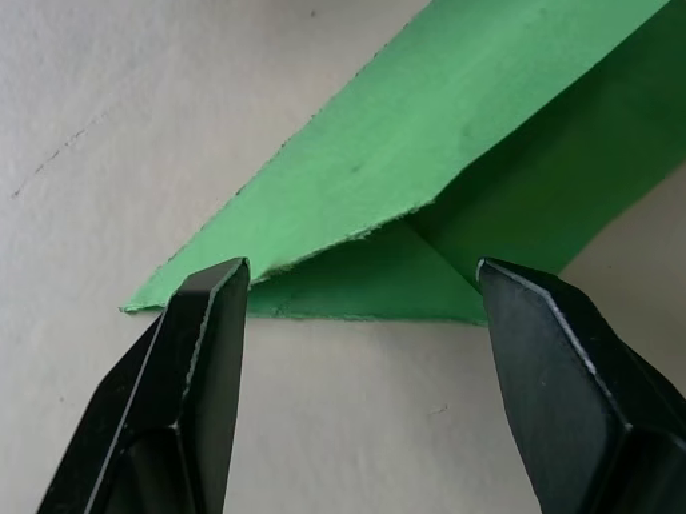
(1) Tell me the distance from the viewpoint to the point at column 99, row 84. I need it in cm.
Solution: 16.4 cm from the camera.
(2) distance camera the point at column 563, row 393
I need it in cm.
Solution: It's roughly 6.9 cm from the lens.
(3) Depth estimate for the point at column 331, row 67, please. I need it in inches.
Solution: Roughly 5.7 in.
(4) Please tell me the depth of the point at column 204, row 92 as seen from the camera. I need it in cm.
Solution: Roughly 15.2 cm.
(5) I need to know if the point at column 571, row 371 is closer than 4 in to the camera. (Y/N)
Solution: Y.
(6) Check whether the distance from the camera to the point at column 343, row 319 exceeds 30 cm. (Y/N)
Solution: N.
